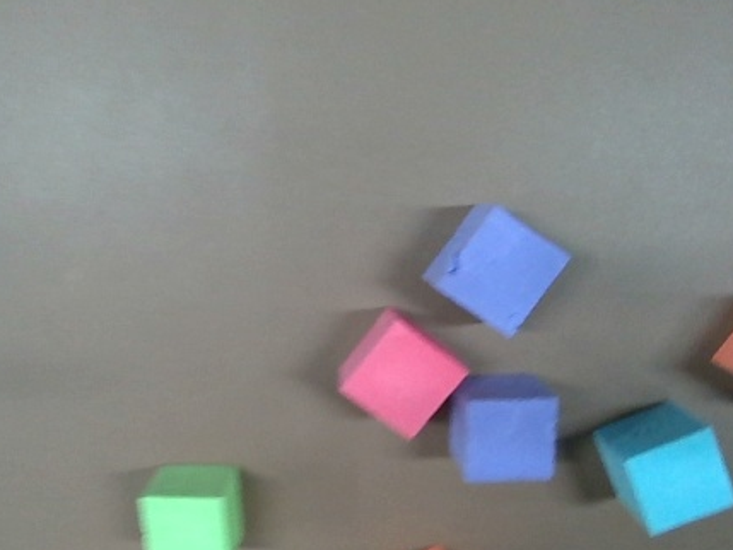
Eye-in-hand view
Prompt: From the point of view of a person staring straight into this camera, is the green cube near [192, 503] toward their right or left?
Response: right

Prompt: If someone meant to list the blue cube near [503, 436] and the green cube near [192, 503] from left to right but mistakenly went right to left, which would they name first, the blue cube near [503, 436] or the green cube near [192, 503]?
Response: the blue cube

Prompt: Which of the blue block near [494, 269] or the blue cube near [503, 436] survives longer if the picture is cropped upward from its bottom?
Response: the blue block

Prompt: If a level laser beam moves upward across the image from its bottom, which of the blue cube near [503, 436] or the blue block near [494, 269] does it cross first?
Response: the blue cube

Prompt: If a printed copy of the photo were rotated by 180 degrees twice, where would the blue cube near [503, 436] be, left or right?
Response: right

